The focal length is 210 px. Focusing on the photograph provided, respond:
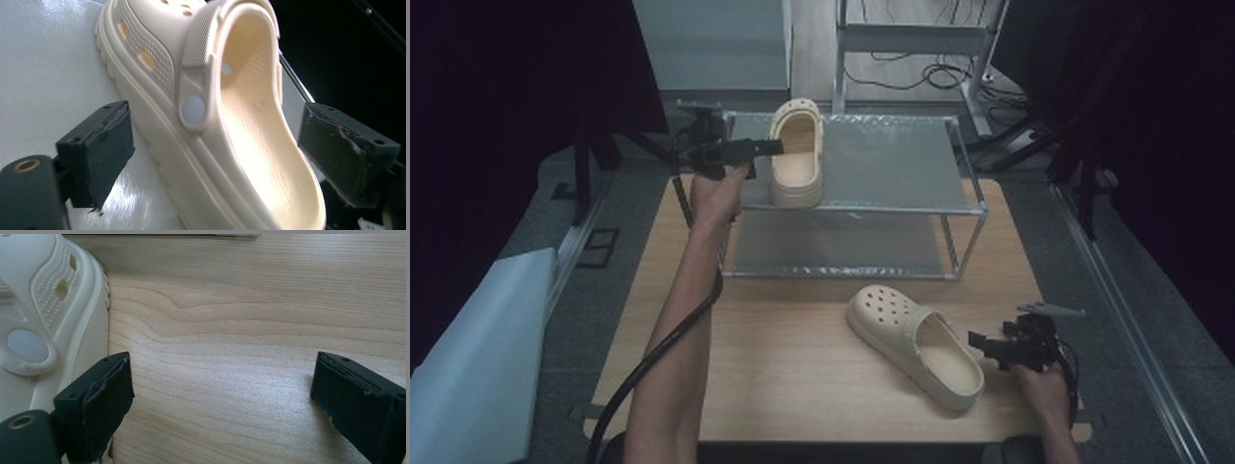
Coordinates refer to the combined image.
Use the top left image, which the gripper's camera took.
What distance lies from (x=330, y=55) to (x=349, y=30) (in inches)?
3.96

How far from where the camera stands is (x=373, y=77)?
2.388ft

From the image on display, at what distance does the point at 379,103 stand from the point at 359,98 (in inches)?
2.37

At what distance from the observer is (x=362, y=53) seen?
737mm

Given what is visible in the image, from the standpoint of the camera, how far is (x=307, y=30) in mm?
829

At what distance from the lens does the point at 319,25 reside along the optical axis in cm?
80.2

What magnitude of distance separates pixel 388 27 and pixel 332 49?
0.527 feet

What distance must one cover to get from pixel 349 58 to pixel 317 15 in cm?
20.4

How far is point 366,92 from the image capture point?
0.74 m

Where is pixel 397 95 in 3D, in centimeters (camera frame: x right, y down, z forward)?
(66.0, -6.7, 69.9)

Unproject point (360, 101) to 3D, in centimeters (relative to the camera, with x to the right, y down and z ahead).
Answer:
(58.2, -4.8, 76.2)

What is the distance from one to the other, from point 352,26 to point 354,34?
1.20 inches

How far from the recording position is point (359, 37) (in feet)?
2.41

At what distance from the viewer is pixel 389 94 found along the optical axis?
711 millimetres

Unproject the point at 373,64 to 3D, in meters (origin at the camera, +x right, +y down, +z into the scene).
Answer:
(0.597, -0.178, 0.725)

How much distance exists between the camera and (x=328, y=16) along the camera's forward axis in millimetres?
777

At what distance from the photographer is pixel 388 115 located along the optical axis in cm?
72.1
